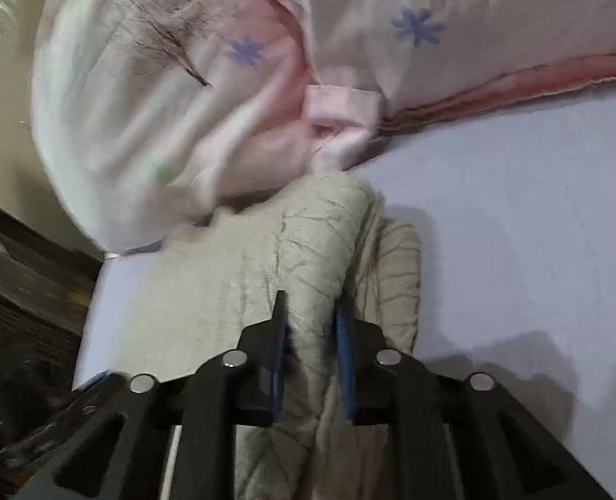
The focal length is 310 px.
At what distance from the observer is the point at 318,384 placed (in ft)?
0.334

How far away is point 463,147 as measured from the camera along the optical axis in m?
0.150

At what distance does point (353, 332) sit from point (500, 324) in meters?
0.066

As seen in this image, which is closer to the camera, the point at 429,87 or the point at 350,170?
the point at 429,87

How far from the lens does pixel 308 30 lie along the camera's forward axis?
13.9 cm

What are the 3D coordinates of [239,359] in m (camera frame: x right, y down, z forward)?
(-0.019, 0.031, 0.082)

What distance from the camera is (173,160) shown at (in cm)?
23.4

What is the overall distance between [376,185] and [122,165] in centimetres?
23.5

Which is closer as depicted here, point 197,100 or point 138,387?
point 138,387

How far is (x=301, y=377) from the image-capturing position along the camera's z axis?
0.103 meters

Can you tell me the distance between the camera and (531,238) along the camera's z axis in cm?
11.1

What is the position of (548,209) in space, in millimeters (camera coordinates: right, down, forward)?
(111, -16, 108)

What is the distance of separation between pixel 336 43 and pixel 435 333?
0.513 ft

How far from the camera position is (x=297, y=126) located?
210 millimetres

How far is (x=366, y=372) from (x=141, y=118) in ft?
0.816

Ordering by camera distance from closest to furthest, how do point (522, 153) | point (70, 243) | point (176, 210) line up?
point (522, 153) < point (176, 210) < point (70, 243)

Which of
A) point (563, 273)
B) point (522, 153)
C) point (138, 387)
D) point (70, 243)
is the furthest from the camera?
point (70, 243)

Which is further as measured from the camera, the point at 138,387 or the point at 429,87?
the point at 429,87

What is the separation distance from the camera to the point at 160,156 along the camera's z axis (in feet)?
0.768

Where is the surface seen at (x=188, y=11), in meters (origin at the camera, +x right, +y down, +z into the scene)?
(-0.084, -0.163, 0.152)

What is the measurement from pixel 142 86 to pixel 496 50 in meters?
0.244

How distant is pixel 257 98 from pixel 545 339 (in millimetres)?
223

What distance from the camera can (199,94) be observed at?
0.195 m
